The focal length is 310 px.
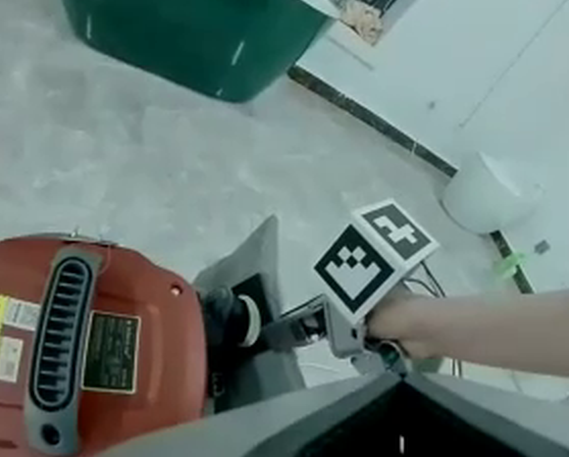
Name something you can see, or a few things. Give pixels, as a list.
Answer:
- red vacuum cleaner [52,349]

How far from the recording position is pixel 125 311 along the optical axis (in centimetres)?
26.0

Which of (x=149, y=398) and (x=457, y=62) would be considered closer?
(x=149, y=398)

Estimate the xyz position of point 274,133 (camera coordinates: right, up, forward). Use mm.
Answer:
(-55, 405, 1338)

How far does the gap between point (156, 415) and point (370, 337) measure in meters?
0.181

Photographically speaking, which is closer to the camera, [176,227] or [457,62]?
[176,227]

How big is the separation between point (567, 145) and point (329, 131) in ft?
5.856

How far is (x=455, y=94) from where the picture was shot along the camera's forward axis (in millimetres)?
1777

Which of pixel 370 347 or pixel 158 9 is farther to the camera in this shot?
pixel 158 9

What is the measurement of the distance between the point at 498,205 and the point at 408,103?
92.1cm

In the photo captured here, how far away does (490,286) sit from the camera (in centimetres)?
155.6

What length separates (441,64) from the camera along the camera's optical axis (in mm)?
1630

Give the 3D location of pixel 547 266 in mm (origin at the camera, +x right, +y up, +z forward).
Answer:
(1764, -275, 1591)

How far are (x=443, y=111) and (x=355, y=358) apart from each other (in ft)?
7.025

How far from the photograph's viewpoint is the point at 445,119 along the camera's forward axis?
193.6cm

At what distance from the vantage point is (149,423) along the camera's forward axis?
0.214 meters

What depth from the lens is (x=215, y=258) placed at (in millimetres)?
846

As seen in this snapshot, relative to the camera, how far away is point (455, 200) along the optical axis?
1.795 meters
